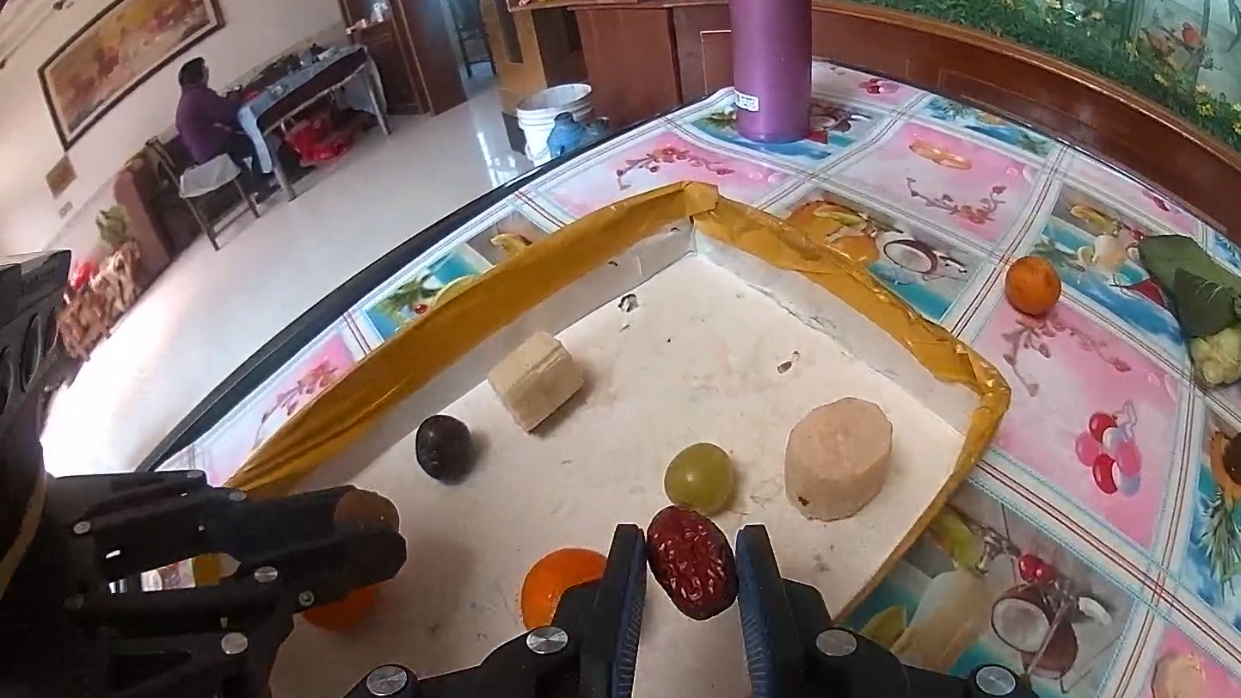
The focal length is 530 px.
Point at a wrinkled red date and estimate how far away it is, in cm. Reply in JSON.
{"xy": [690, 552], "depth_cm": 11.8}
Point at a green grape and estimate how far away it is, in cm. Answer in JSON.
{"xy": [699, 479], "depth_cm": 17.8}
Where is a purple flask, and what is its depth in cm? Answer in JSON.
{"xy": [776, 87], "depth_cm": 35.0}
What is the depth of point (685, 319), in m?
0.250
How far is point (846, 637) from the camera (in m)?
0.078
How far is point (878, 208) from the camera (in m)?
0.309
